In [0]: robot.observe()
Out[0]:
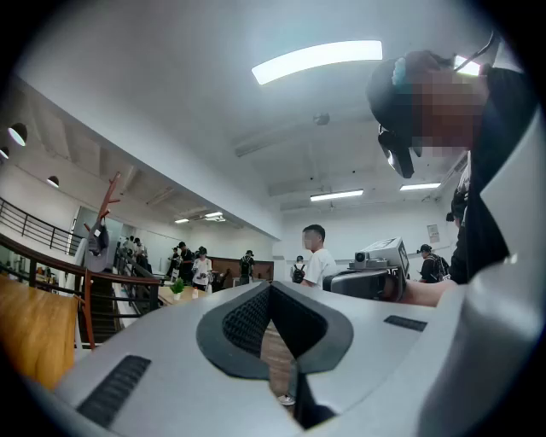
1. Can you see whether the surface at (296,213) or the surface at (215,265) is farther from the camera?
The surface at (215,265)
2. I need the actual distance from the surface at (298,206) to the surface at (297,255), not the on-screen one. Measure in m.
1.39 m
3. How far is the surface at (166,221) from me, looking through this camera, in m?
4.64 m
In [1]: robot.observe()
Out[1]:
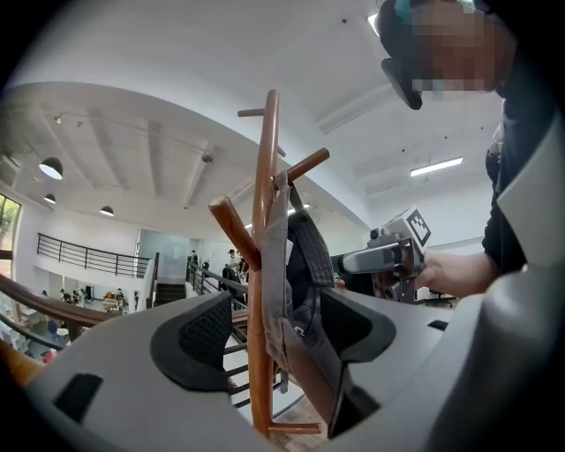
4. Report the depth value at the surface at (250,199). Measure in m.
4.16 m
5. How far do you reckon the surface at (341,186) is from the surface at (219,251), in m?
5.17 m
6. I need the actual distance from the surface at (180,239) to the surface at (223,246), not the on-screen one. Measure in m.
1.77 m
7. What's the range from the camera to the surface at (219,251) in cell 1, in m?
5.27 m
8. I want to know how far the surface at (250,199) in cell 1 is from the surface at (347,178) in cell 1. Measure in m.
2.92 m
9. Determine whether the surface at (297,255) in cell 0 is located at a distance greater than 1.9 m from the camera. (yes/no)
Yes
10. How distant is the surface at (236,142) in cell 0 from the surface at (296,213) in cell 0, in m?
2.58 m
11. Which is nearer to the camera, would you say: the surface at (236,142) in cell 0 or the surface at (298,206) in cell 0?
The surface at (236,142) in cell 0
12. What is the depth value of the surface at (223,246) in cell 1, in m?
5.40 m
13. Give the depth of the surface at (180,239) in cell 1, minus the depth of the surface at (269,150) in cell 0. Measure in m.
2.39 m
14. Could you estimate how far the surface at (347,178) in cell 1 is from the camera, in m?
2.28 m
